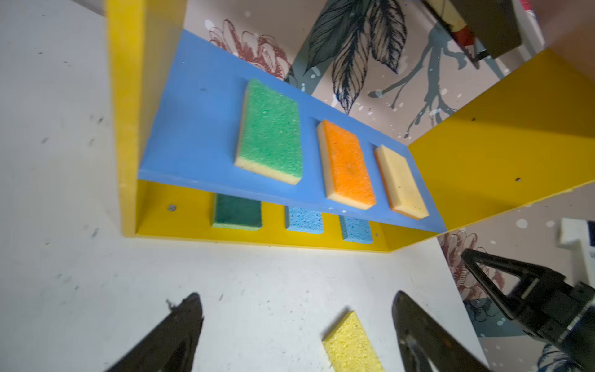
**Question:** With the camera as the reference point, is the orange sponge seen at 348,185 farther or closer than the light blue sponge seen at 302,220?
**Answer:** closer

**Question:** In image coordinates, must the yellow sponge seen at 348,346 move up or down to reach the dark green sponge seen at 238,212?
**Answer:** up

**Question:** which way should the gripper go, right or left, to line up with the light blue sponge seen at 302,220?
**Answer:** right

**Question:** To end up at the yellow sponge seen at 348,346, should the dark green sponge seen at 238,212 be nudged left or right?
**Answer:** right

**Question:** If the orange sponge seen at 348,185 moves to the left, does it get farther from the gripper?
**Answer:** no

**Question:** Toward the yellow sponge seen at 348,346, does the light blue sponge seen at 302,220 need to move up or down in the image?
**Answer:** down

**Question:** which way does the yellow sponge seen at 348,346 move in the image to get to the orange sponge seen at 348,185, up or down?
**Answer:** up

